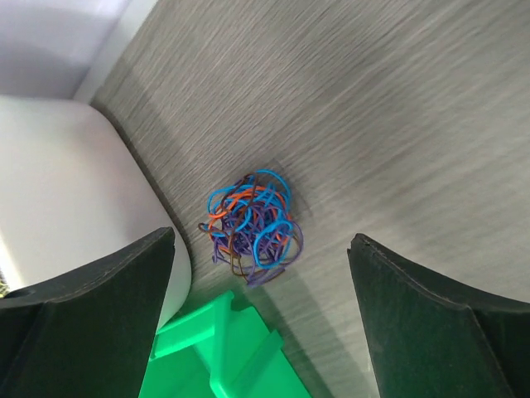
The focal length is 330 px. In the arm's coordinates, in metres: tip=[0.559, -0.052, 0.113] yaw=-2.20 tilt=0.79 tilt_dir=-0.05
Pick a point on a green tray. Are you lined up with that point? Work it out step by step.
Green tray: at (219, 351)
Going straight down, the gripper lands at: (325, 197)
Offset right in the image: about -0.050 m
Offset up in the image: about -0.103 m
Image right, in the arm's axes = (cos(yaw), sin(yaw)) = (cos(-2.20), sin(-2.20)) = (-0.589, -0.808)
Image up, in the arm's axes = (-sin(yaw), cos(yaw)) = (0.808, -0.589)
Move = offset right * image right + offset up * image up = -0.050 * (-0.589, -0.808) + (-0.103) * (0.808, -0.589) = (-0.054, 0.101) m
Goal = tip + move = (0.559, -0.052) + (-0.054, 0.101) = (0.505, 0.049) m
Distance to move = sqrt((-0.054)^2 + 0.101^2) = 0.115 m
Lined up (within 0.02 m)? 0.115 >= 0.02, so no
